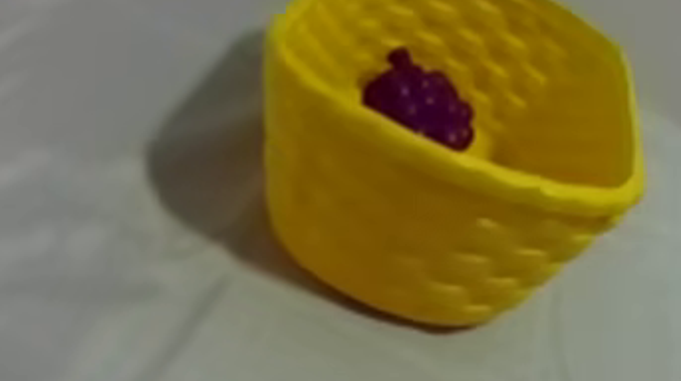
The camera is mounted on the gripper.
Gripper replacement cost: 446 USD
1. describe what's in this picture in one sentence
A yellow plastic basket with a woven texture sits on a pale surface with a toy bunch of purple grapes inside it.
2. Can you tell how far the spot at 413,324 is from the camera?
About 39.2 centimetres
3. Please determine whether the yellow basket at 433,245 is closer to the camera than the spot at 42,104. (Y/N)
Y
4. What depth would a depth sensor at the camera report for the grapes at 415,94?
About 45.0 centimetres
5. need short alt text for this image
Purple toy grapes in a yellow woven-look basket.
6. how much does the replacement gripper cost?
446 USD
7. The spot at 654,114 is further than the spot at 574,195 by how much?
About 34.1 centimetres
